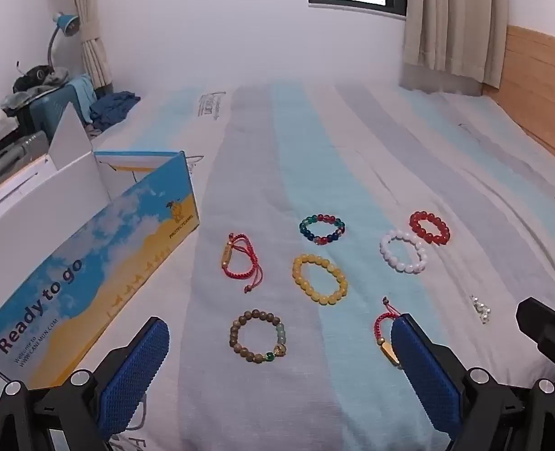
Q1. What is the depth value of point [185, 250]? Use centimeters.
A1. 37.1

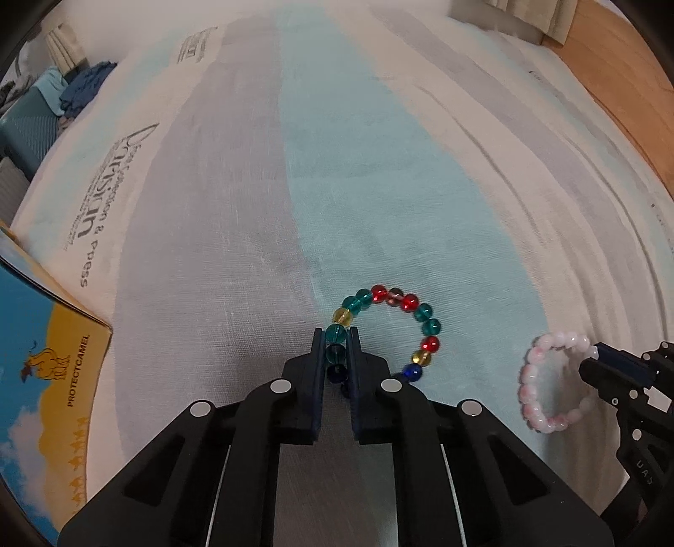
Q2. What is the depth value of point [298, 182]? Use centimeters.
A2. 18.5

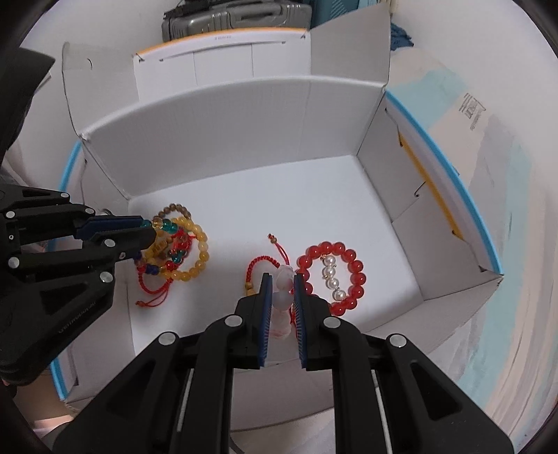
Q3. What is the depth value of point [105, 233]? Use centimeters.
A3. 9.4

